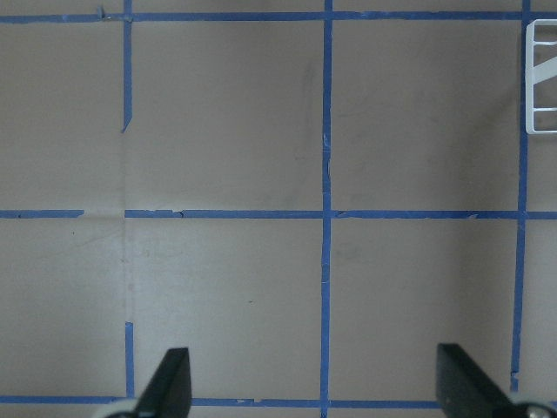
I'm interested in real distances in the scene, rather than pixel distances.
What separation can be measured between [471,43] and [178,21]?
0.353 meters

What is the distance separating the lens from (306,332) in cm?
50.3

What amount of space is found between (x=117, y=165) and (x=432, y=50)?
1.338ft

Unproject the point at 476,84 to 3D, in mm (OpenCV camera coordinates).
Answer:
(233, -148, 484)

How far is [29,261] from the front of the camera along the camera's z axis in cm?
50.4

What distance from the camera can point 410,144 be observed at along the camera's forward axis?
48.9cm

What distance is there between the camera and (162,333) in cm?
50.7

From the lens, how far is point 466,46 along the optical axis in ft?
1.582

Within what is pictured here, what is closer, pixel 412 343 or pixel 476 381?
pixel 476 381

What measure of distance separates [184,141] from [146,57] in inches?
4.39

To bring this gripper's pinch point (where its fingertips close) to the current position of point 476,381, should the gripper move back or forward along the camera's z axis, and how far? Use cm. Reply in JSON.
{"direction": "back", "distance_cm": 4.2}

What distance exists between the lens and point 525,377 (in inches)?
19.75

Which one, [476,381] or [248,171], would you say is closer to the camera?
[476,381]

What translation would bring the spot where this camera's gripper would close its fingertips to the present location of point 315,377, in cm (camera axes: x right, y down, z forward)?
(2.9, 15.5, 34.6)

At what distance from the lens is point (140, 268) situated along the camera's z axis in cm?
50.3

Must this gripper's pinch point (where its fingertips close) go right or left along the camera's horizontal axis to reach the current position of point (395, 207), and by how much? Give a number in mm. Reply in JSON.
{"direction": "right", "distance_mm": 127}

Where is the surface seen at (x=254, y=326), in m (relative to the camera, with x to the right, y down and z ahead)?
(-0.036, 0.150, 0.504)

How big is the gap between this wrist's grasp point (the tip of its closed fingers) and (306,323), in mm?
354

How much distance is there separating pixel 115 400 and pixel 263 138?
1.254 ft

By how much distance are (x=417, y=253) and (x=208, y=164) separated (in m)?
0.280

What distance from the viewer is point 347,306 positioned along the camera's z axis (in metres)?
0.501

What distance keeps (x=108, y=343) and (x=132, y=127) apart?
0.273m

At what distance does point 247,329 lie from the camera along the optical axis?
19.86 inches

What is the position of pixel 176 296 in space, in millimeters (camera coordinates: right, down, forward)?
(-134, 113, 504)
